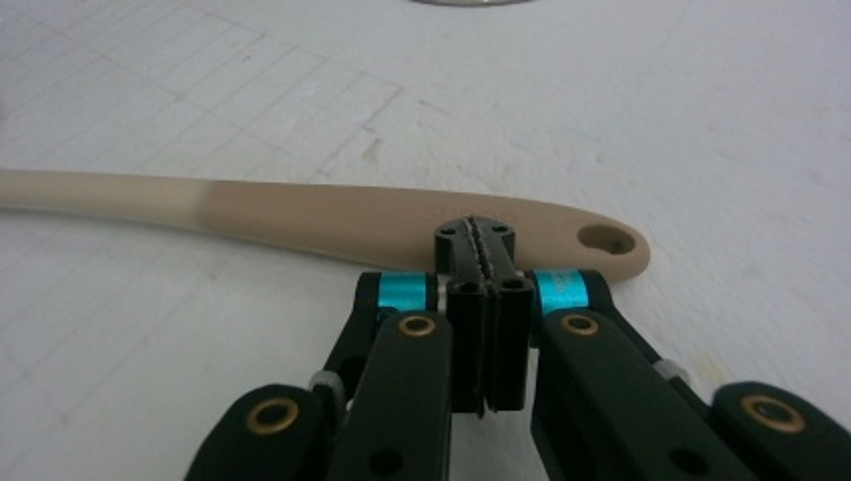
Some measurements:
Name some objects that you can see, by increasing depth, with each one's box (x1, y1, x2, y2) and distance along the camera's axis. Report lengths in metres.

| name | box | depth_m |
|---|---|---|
| round metal object | [741, 395, 807, 433] | 0.061 |
| round metal object | [247, 397, 299, 435] | 0.061 |
| round metal object | [397, 317, 438, 337] | 0.079 |
| round metal object | [560, 315, 600, 337] | 0.079 |
| beige plastic spatula | [0, 168, 650, 283] | 0.114 |

